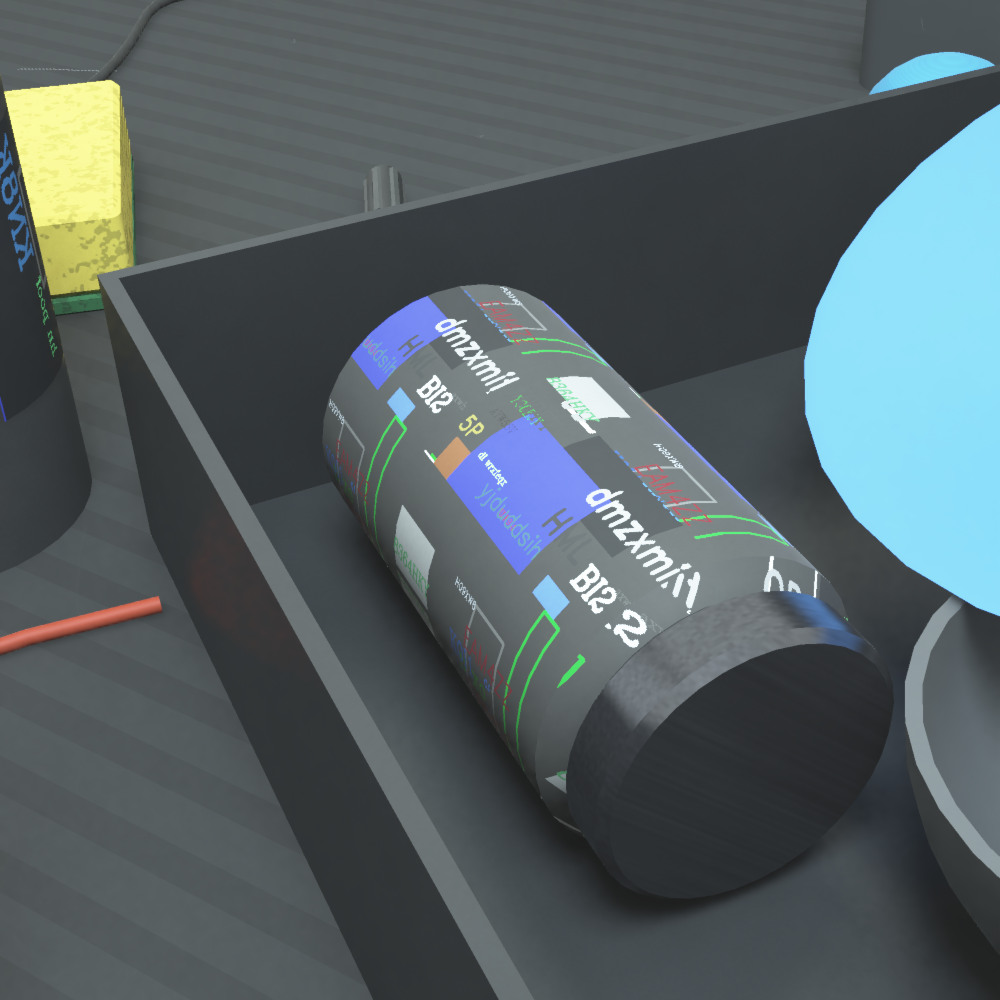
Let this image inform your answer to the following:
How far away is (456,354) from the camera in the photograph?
0.347 m

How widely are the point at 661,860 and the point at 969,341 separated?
14.9 cm

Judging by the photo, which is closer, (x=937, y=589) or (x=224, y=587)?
(x=224, y=587)

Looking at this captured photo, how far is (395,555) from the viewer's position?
0.343 meters

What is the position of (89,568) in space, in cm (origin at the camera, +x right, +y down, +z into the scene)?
(-10.3, 1.7, 40.4)

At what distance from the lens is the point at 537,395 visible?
13.00 inches

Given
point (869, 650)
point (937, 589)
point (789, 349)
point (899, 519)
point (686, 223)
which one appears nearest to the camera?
point (869, 650)

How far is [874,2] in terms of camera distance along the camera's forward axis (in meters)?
0.612

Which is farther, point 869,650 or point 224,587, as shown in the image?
point 224,587

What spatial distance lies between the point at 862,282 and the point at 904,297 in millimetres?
11

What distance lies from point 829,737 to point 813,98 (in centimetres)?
39.4

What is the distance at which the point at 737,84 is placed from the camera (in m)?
0.640

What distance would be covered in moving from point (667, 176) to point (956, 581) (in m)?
0.159

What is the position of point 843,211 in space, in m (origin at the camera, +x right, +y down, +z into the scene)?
(0.096, -0.081, 0.451)

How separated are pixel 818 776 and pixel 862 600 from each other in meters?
0.090

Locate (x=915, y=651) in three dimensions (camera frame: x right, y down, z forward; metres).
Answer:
(0.075, 0.027, 0.291)

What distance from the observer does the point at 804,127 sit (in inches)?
16.90

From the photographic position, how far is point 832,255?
45.8 centimetres

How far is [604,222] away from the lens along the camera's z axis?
41.8cm

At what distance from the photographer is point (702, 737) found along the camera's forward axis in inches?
10.87

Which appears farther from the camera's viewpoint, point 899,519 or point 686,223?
point 686,223

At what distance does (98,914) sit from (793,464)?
21.0 cm

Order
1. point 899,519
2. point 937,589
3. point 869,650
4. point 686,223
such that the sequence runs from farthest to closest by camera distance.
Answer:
point 686,223 → point 937,589 → point 899,519 → point 869,650
